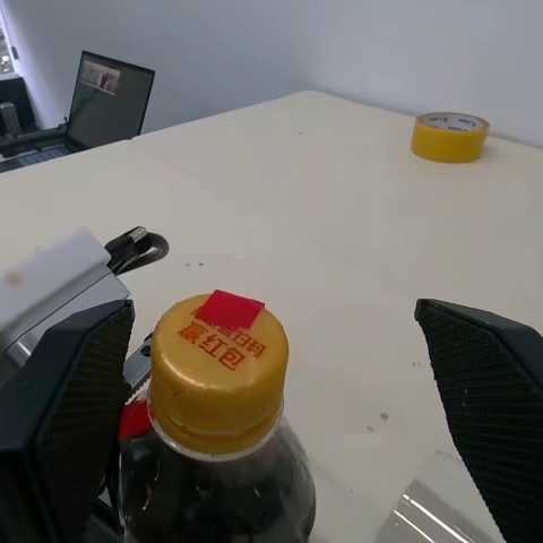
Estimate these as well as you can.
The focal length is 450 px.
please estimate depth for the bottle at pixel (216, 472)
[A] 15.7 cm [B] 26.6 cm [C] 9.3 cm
C
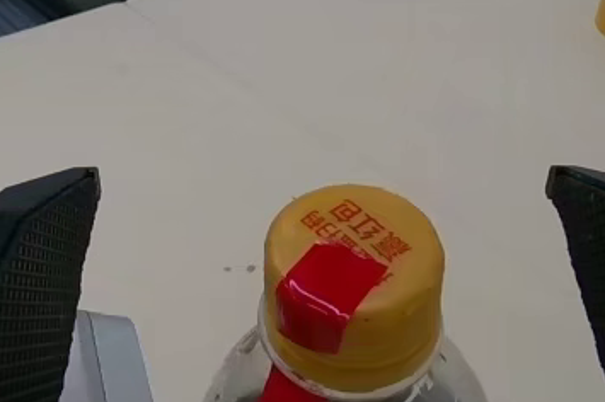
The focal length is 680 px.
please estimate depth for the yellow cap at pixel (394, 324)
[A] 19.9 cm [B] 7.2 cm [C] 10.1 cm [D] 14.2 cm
C
